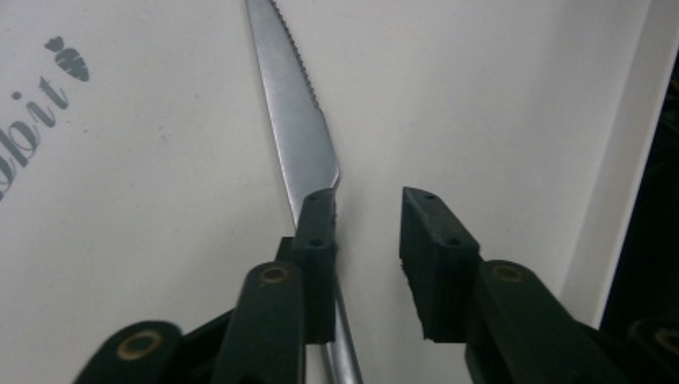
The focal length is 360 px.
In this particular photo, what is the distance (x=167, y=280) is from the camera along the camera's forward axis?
0.123 m

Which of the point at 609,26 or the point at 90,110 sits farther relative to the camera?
the point at 609,26

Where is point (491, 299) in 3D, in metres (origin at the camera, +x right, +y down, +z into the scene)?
(0.027, 0.019, 0.064)

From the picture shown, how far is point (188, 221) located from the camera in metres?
0.128

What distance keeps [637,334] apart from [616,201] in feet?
0.348

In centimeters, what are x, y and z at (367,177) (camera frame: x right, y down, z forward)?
(1.1, -0.6, 14.0)

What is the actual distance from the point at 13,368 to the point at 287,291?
0.361ft

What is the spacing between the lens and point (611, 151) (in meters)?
0.154

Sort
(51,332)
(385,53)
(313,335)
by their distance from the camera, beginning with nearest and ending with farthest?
(313,335)
(51,332)
(385,53)

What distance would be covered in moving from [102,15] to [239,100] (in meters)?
0.061

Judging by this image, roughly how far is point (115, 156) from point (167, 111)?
0.024 metres

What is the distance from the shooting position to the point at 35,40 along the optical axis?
0.130 meters

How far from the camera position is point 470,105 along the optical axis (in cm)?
15.1

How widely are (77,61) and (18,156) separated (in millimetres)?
40

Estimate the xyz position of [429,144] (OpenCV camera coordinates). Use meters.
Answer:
(0.037, -0.019, 0.146)

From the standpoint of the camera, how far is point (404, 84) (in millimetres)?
148

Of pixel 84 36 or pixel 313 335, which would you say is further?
pixel 84 36

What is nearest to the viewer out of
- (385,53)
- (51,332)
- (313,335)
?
(313,335)

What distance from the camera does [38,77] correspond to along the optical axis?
0.128m

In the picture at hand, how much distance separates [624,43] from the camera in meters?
0.167

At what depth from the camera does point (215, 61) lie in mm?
138

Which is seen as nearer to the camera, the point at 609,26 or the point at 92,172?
the point at 92,172
